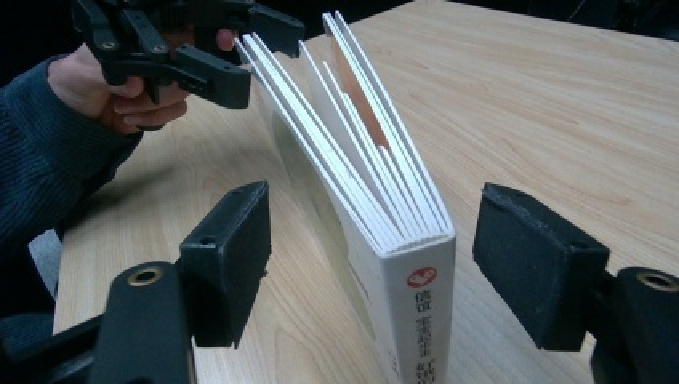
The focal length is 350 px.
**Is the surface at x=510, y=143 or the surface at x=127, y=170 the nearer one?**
The surface at x=510, y=143.

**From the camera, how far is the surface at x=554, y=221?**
Looks like 7.4 centimeters.

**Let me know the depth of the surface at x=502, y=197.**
Maybe 8.9 centimeters.

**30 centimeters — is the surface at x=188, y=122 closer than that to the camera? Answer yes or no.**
no

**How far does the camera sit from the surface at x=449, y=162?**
Maybe 27.7 centimeters.

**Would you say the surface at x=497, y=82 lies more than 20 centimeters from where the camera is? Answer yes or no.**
yes

